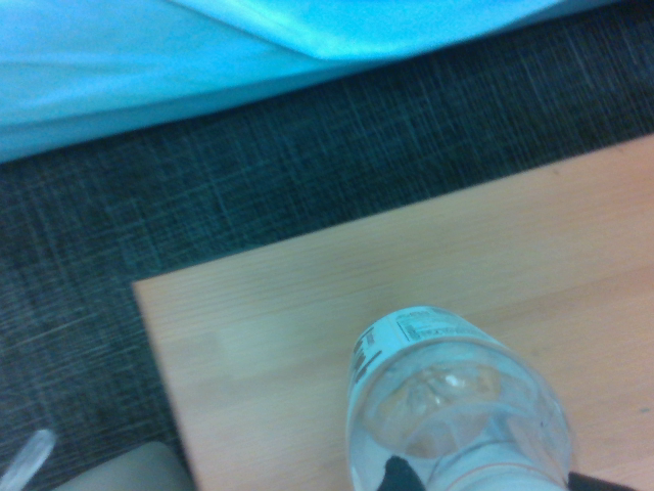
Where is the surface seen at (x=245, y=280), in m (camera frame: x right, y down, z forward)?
(-0.047, 0.024, 0.354)

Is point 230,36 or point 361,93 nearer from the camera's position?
point 230,36

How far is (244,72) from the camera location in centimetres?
53.9

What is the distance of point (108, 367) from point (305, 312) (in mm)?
550

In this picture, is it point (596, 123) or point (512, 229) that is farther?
point (596, 123)

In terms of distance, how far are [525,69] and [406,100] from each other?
0.533 ft

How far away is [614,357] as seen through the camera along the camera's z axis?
35.1cm

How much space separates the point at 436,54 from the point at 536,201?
53.0 cm

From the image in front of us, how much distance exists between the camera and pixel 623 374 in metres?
0.351

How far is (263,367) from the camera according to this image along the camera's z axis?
0.355 m

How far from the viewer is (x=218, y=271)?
0.354 m

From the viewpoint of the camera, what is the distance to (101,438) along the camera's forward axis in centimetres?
81.1

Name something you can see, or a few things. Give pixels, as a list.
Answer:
- bottle [455, 410]

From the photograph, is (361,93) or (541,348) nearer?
(541,348)

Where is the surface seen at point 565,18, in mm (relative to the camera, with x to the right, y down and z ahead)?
(313, -291, 826)

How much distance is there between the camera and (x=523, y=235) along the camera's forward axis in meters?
0.353

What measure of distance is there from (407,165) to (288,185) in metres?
0.161

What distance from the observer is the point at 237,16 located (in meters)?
0.472
